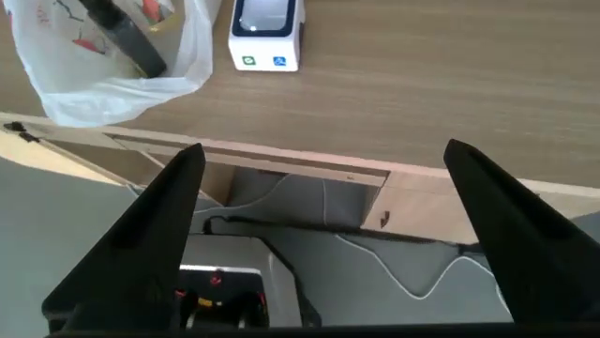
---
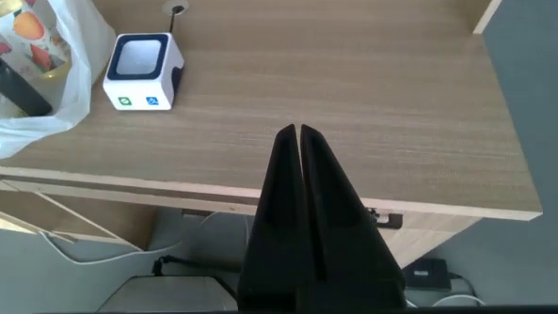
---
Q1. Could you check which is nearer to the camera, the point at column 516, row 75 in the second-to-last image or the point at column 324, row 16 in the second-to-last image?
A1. point at column 516, row 75 in the second-to-last image

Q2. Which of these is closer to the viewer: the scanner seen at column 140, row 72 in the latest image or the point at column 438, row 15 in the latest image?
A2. scanner seen at column 140, row 72 in the latest image

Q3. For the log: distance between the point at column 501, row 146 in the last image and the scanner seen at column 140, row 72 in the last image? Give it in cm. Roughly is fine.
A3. 55

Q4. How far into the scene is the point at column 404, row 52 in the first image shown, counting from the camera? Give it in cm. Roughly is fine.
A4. 46

